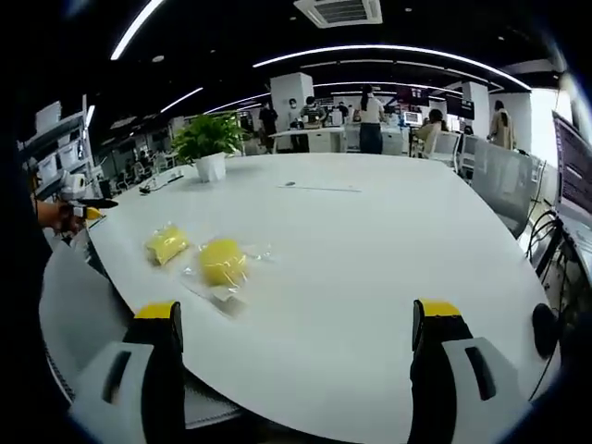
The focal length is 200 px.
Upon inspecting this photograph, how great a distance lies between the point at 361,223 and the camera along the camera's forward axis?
398 millimetres

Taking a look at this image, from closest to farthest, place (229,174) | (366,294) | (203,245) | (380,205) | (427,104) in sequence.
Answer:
1. (366,294)
2. (203,245)
3. (380,205)
4. (229,174)
5. (427,104)

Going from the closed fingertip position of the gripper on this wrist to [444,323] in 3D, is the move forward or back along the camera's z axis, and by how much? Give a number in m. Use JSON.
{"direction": "back", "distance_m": 0.063}

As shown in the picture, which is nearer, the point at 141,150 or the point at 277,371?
the point at 277,371

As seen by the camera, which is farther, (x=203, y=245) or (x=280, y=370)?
(x=203, y=245)

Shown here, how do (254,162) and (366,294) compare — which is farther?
(254,162)

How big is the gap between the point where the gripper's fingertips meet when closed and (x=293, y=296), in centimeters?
13.9

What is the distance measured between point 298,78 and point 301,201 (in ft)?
17.005

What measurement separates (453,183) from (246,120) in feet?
19.260

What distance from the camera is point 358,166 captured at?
78.6 cm

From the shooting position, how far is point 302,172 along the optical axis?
0.789 meters

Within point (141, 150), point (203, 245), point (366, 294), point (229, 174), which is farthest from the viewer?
point (141, 150)

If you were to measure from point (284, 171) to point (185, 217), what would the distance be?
1.514 feet

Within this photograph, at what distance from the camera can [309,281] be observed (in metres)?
0.276

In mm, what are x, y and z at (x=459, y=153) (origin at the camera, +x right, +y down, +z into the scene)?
(2055, -838, 1732)

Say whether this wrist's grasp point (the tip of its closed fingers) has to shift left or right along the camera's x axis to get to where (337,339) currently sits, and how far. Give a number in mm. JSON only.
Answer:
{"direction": "right", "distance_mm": 34}

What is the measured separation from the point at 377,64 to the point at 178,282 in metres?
5.871

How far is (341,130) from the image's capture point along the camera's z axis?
2927 mm

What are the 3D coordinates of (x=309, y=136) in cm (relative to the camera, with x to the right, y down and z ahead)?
(20.2, -138.7, 307.0)

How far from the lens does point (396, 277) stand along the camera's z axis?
256 millimetres

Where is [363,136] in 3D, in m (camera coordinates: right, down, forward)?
(0.914, -1.134, 2.400)

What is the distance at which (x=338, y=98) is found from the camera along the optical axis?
517.1cm

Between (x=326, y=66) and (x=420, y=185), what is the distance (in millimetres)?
5286

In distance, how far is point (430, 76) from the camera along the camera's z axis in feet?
11.615

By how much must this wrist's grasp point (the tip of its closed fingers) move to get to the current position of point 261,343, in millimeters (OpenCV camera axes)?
(-54, 91, 65)

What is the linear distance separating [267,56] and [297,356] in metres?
4.610

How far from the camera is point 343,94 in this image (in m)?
5.074
